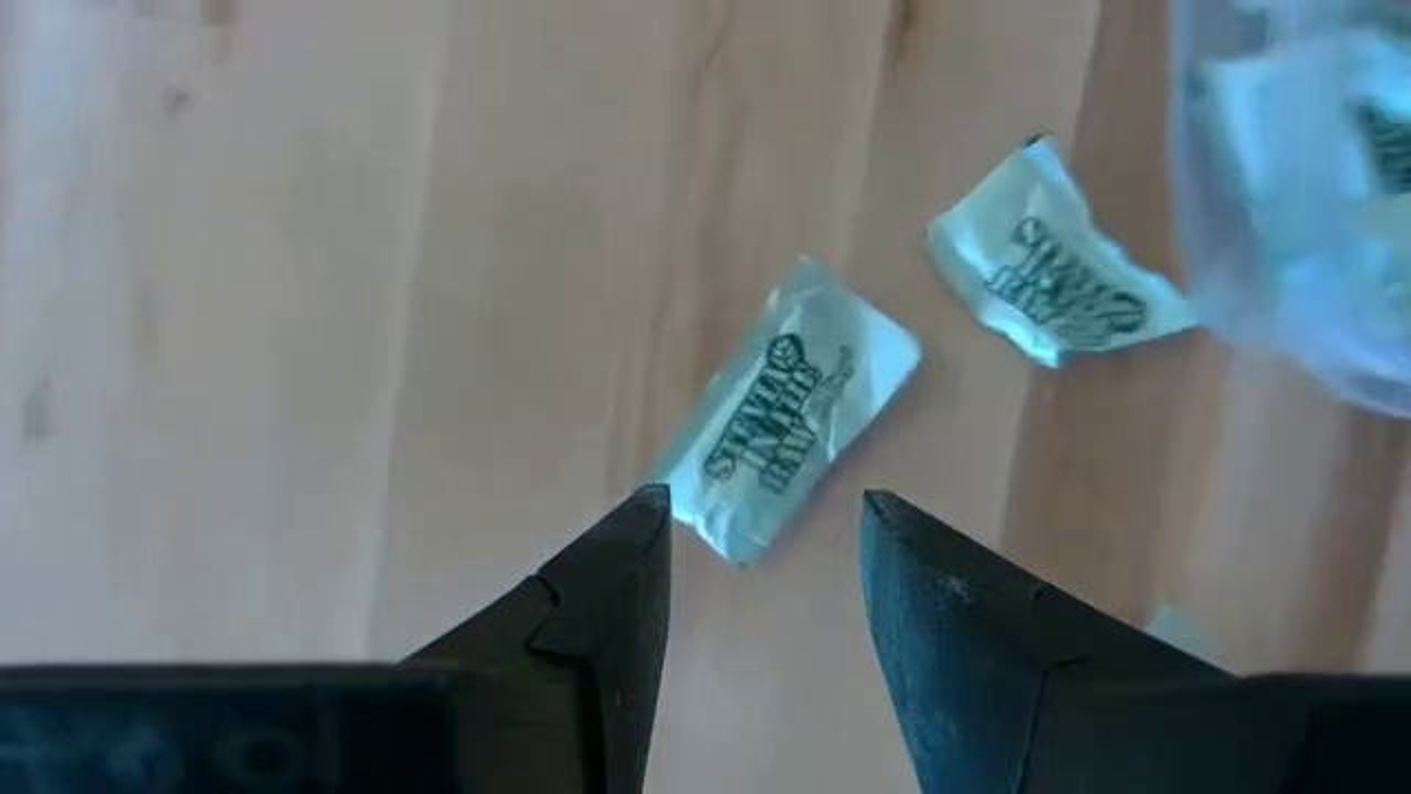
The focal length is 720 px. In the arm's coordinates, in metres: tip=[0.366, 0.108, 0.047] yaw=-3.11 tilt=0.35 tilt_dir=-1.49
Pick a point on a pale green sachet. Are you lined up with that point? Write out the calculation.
Pale green sachet: at (1046, 279)
Going straight down, the gripper lands at: (763, 495)
Offset right in the image ~ 0.058 m
Offset up in the image ~ 0.044 m
Image right, in the arm's axes = (cos(yaw), sin(yaw)) = (cos(-3.11), sin(-3.11)) = (-1.000, -0.032)
Image up, in the arm's axes = (-sin(yaw), cos(yaw)) = (0.032, -1.000)
Move = offset right * image right + offset up * image up = 0.058 * (-1.000, -0.032) + 0.044 * (0.032, -1.000) = (-0.057, -0.046) m
Target = tip + move = (0.366, 0.108) + (-0.057, -0.046) = (0.309, 0.062) m
Distance to move = sqrt((-0.057)**2 + (-0.046)**2) = 0.073 m
Lined up (within 0.02 m)? 0.073 >= 0.02, so no
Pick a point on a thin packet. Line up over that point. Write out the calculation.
Thin packet: at (801, 389)
Going straight down, the gripper lands at: (763, 495)
Offset right in the image ~ 0.008 m
Offset up in the image ~ 0.022 m
Image right, in the arm's axes = (cos(yaw), sin(yaw)) = (cos(-3.11), sin(-3.11)) = (-1.000, -0.032)
Image up, in the arm's axes = (-sin(yaw), cos(yaw)) = (0.032, -1.000)
Move = offset right * image right + offset up * image up = 0.008 * (-1.000, -0.032) + 0.022 * (0.032, -1.000) = (-0.007, -0.022) m
Target = tip + move = (0.366, 0.108) + (-0.007, -0.022) = (0.359, 0.086) m
Distance to move = sqrt((-0.007)**2 + (-0.022)**2) = 0.023 m
Already lined up (within 0.02 m)? 0.023 >= 0.02, so no
